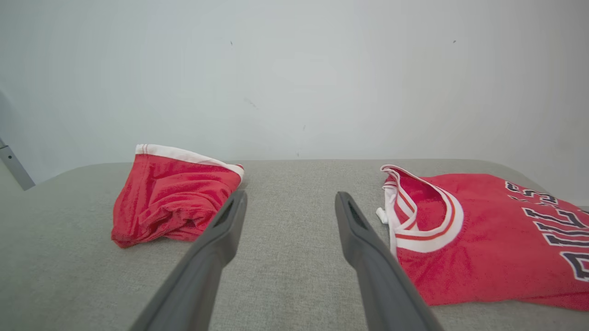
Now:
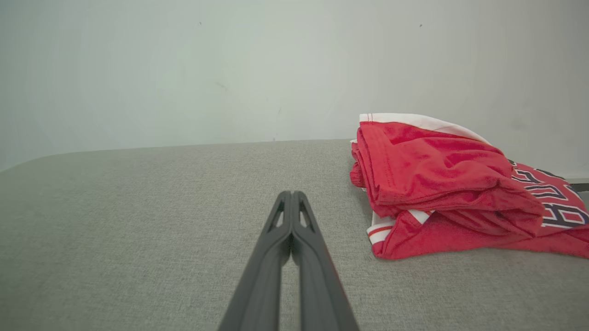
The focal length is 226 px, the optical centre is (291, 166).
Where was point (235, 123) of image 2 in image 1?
[261, 137]
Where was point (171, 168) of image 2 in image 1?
hidden
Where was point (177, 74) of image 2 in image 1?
[208, 90]
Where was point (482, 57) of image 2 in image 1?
[523, 73]
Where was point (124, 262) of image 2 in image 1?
[148, 283]
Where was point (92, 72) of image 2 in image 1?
[132, 88]
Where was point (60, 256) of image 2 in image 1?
[92, 271]
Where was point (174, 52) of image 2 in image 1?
[206, 69]
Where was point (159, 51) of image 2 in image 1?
[192, 69]
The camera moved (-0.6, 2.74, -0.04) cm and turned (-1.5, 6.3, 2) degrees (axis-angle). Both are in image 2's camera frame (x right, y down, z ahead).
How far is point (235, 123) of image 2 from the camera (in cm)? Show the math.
Match in image 1: (261, 137)
Lens distortion: small
Corrected for the turn = (261, 137) rotated by (1.5, -6.3, -2) degrees = (234, 132)
Shift in y = 132 - 123 = 9 px, too small to triangulate
Estimated depth ~ 70.4 cm
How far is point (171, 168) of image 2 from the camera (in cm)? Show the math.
Match in image 1: hidden, so can't triangulate
Estimated depth ~ 38.8 cm
